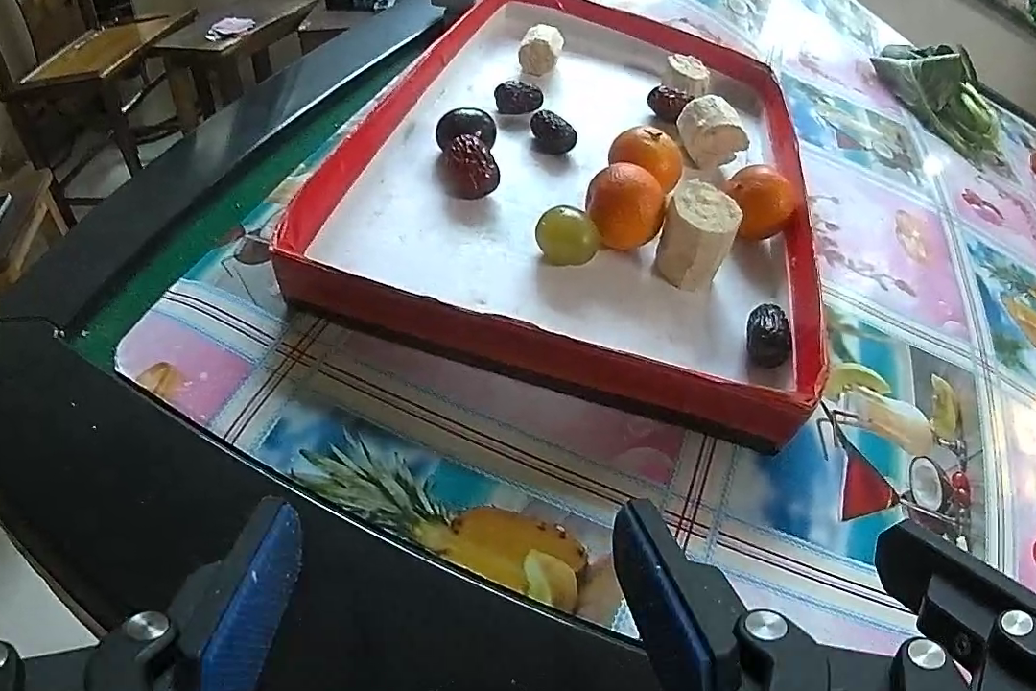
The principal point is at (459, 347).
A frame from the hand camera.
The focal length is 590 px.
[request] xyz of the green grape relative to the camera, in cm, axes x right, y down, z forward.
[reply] (4.2, -4.6, 22.3)
